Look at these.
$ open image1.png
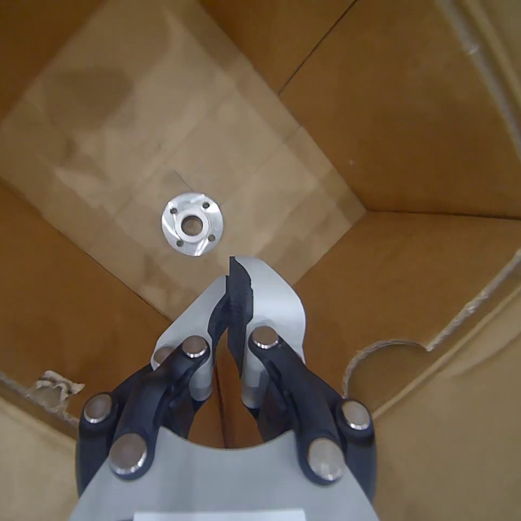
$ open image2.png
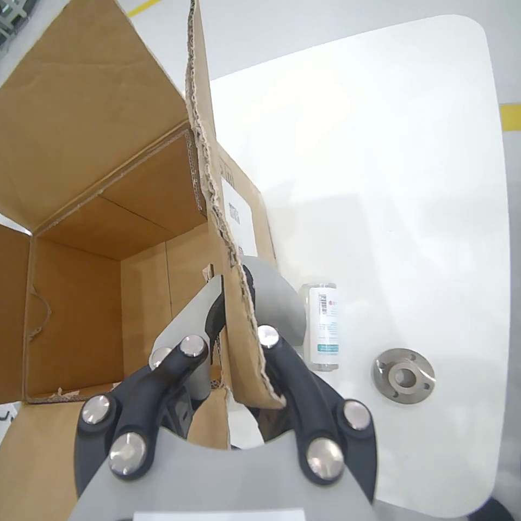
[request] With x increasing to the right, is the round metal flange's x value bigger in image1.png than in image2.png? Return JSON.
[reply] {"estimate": "no"}
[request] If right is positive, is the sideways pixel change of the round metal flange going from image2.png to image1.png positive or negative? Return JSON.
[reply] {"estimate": "negative"}
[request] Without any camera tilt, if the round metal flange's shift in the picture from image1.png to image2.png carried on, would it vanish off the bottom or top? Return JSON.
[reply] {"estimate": "bottom"}
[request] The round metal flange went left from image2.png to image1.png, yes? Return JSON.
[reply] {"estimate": "yes"}
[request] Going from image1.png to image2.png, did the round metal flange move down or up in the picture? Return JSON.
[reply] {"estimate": "down"}
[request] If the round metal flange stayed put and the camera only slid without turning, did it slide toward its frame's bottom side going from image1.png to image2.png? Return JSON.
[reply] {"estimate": "no"}
